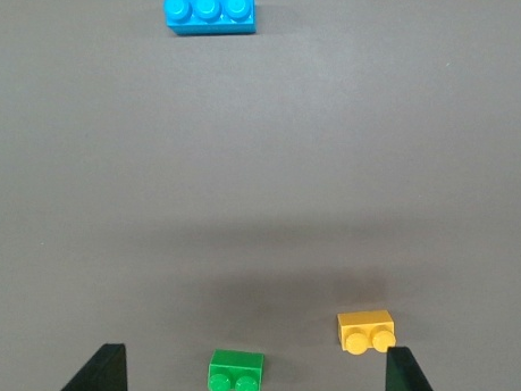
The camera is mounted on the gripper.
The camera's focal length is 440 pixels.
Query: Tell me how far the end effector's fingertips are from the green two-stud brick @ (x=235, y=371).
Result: around 0.387 m
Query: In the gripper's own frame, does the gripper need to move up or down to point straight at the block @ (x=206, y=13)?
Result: up
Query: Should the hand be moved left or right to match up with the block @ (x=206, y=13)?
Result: left
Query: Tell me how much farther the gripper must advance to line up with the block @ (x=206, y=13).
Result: around 0.320 m
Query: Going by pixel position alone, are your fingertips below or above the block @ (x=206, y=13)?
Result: below
